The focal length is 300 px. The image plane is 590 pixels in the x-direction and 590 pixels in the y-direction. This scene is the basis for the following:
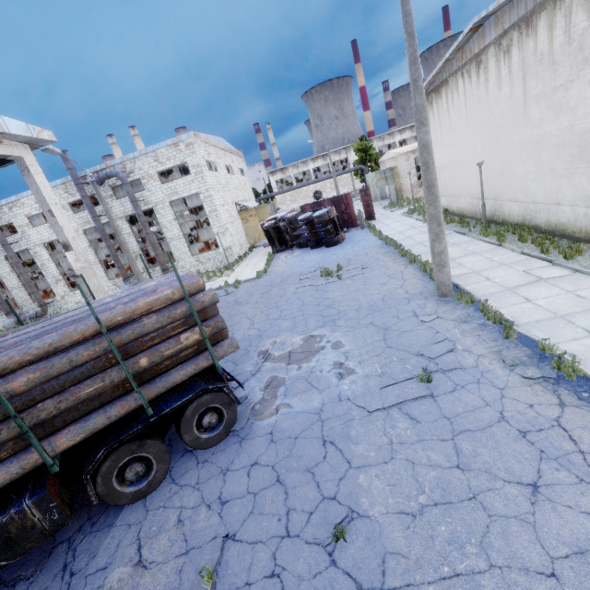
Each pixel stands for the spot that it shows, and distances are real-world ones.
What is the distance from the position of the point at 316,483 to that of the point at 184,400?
2.96 m

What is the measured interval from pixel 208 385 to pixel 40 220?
47269mm

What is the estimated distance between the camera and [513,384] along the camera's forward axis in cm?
572

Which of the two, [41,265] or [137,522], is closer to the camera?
[137,522]

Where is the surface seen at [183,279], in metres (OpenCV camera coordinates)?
(-2.32, -0.32, 6.15)

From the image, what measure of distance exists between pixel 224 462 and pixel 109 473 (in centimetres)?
205

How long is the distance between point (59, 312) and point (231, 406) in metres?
33.2

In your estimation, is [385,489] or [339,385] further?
[339,385]

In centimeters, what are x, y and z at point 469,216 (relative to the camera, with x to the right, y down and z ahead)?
(1071, -483, 1809)

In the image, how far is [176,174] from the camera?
131 ft

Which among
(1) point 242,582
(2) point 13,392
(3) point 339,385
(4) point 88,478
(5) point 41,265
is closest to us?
(1) point 242,582

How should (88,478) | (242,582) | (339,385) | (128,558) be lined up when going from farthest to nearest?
(339,385) → (88,478) → (128,558) → (242,582)

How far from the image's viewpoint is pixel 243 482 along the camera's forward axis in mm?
5441

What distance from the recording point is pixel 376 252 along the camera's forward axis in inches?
683

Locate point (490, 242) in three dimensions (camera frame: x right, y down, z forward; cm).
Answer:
(873, -232, 1314)

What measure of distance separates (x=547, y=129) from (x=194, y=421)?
49.6ft

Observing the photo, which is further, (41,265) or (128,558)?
(41,265)

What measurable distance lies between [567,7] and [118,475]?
56.4ft

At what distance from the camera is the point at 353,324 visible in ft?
32.6

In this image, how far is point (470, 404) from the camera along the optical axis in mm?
5594

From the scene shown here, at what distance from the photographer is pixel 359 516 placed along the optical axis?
14.2 feet

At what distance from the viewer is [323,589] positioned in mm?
3682

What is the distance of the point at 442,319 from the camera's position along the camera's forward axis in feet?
28.2
